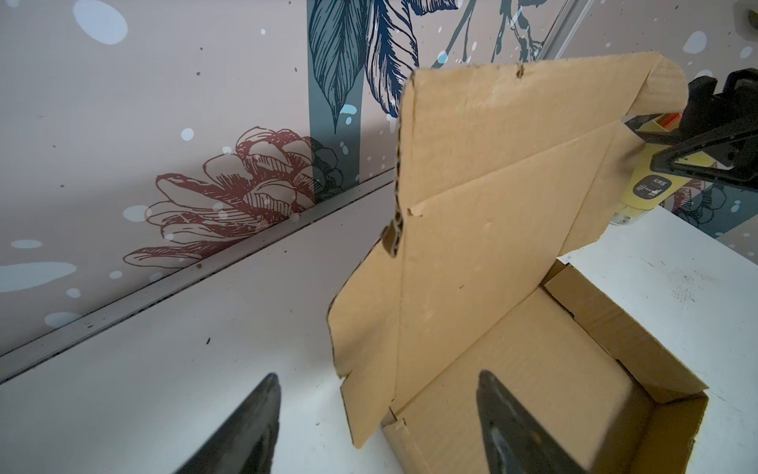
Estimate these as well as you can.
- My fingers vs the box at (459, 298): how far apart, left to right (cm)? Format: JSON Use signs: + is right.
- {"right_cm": 6.2}
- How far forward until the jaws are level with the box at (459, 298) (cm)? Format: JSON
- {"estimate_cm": 9.1}
